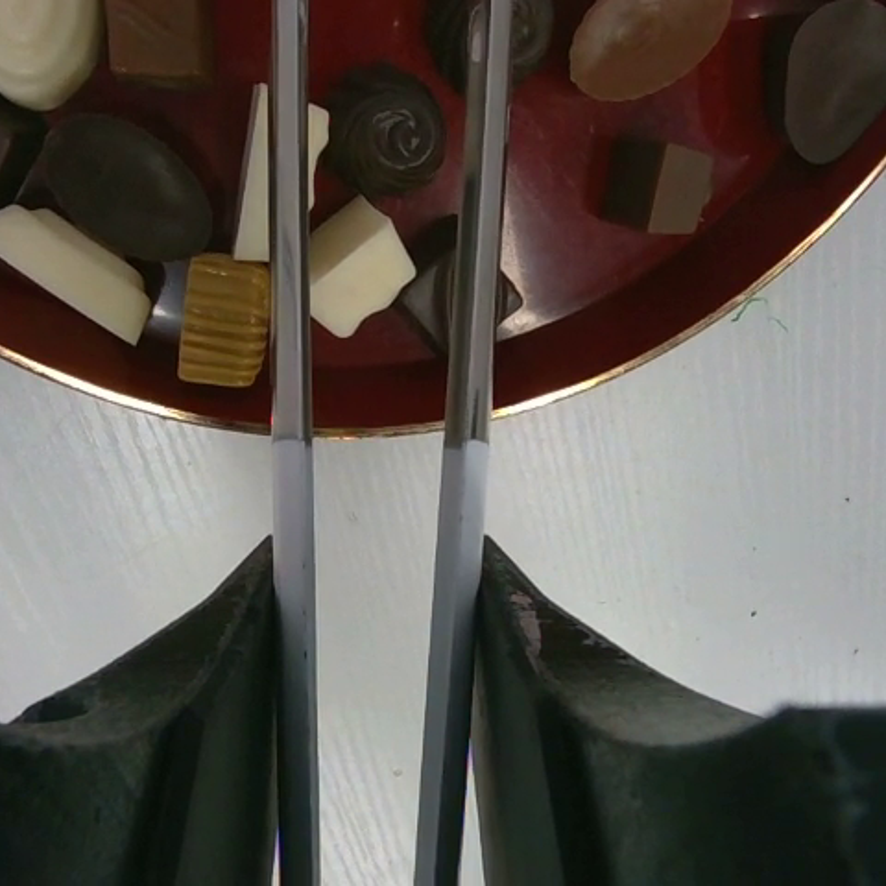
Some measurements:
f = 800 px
- Must the end effector translate rightward to align with the metal tweezers?
Options: No | Yes
- Yes
- Quick check: fingertips to the plate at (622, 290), along the approach axis, how far?
Options: 3.8 cm | 2.6 cm | 5.6 cm | 8.1 cm
- 8.1 cm
- You're trying to reach the plate. Move left or right?
Options: left | right
- right
- camera to the metal tweezers distance pls
Options: 11.2 cm | 7.5 cm
- 11.2 cm
